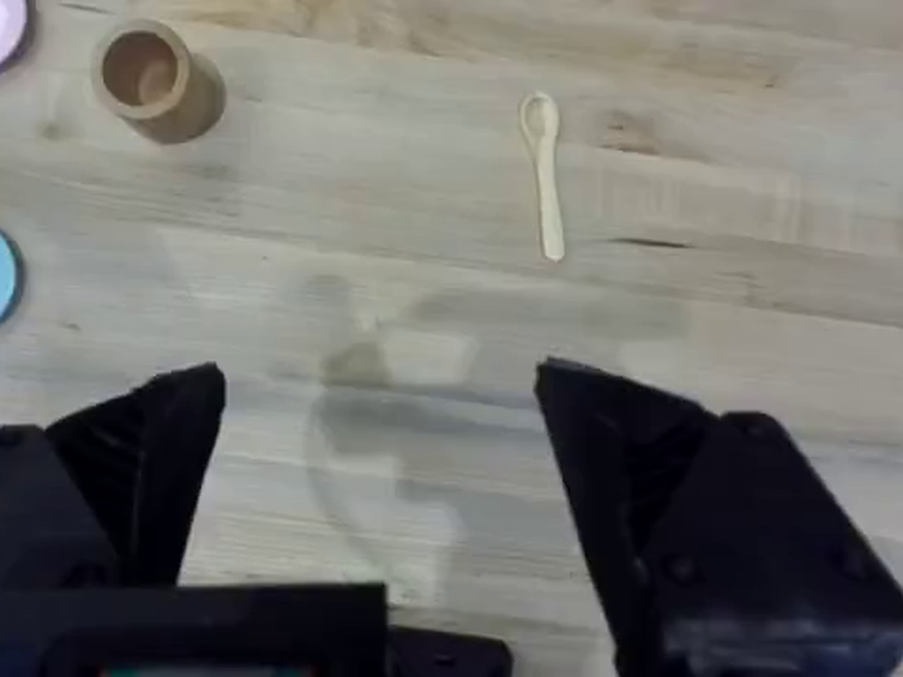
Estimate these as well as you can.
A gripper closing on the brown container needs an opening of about 5.4 centimetres.
